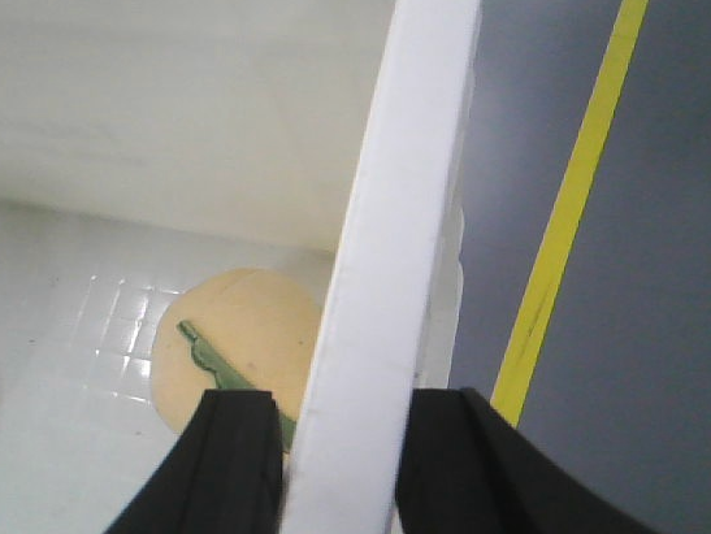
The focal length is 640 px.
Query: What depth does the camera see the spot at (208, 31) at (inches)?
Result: 8.0 inches
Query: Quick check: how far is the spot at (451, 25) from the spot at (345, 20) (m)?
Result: 0.074 metres
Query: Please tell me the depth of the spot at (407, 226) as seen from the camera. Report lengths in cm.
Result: 10.7 centimetres
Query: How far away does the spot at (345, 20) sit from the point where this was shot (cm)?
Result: 18.2 centimetres
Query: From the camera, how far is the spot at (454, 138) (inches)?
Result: 4.4 inches
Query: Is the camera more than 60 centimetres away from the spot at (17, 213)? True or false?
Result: false
